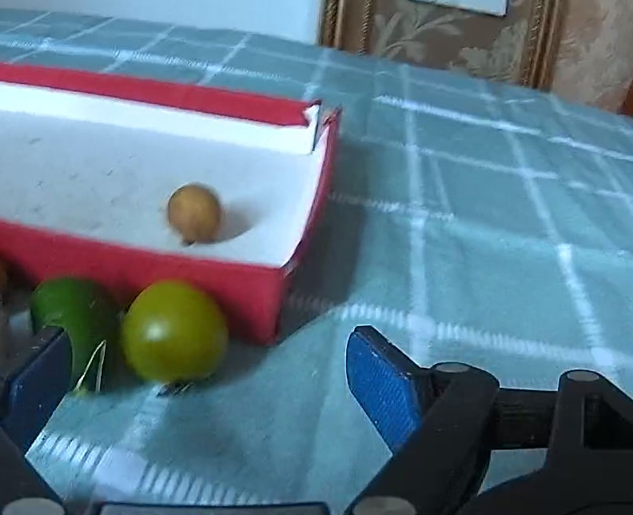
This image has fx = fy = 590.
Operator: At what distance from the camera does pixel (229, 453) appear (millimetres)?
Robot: 176
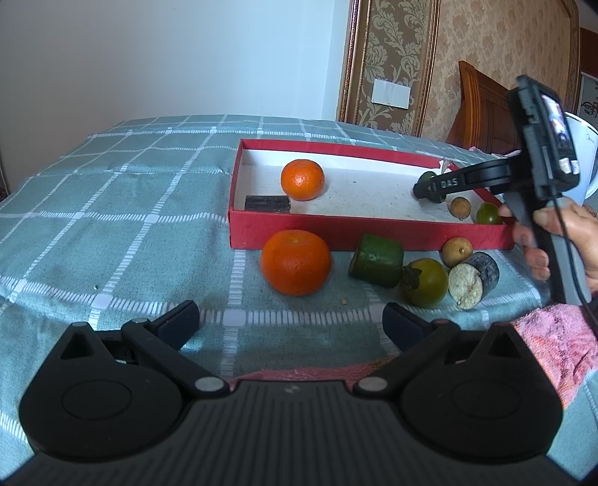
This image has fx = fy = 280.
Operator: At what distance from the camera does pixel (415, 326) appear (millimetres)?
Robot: 102
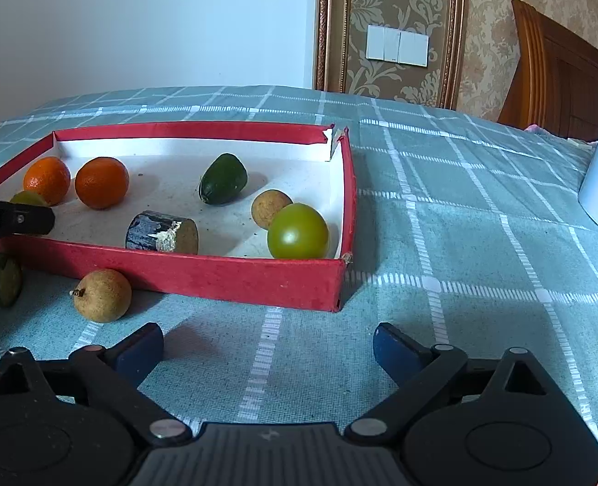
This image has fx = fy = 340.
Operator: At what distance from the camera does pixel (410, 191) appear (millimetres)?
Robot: 284
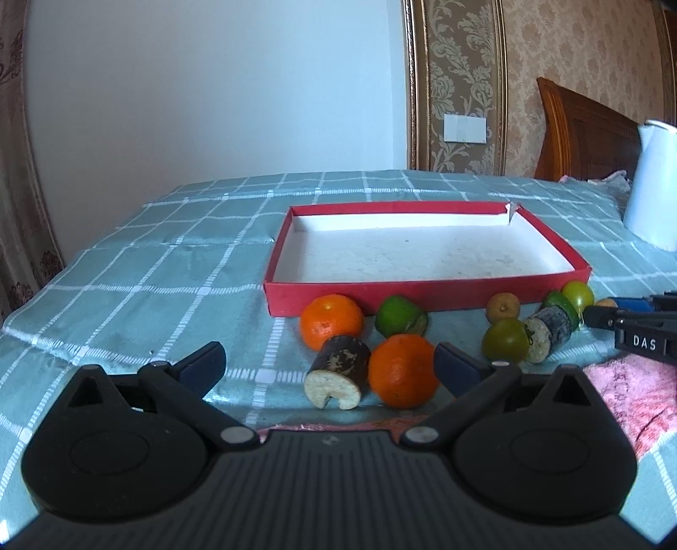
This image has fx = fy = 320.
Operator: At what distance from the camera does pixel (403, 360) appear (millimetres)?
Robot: 161
